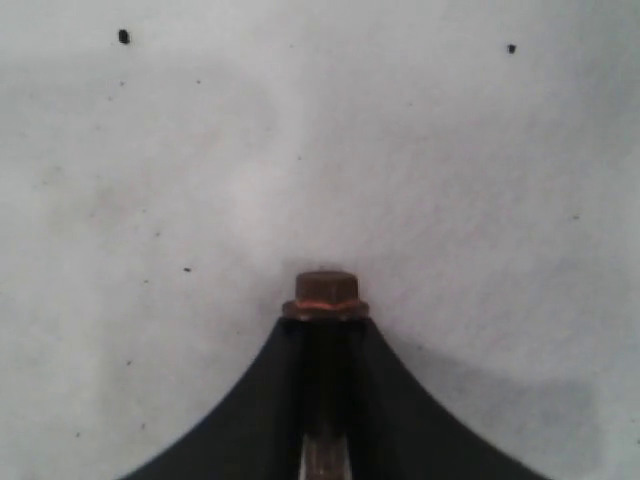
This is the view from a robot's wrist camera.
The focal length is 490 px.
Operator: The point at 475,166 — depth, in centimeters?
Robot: Roughly 12.3 cm.
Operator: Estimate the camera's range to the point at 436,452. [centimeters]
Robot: Roughly 6.5 cm.
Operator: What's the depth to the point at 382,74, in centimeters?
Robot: Roughly 12.5 cm.
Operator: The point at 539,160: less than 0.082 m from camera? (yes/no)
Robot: No.
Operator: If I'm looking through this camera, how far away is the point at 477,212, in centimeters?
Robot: Roughly 12.2 cm.
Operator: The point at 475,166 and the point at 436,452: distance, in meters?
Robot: Roughly 0.076 m.
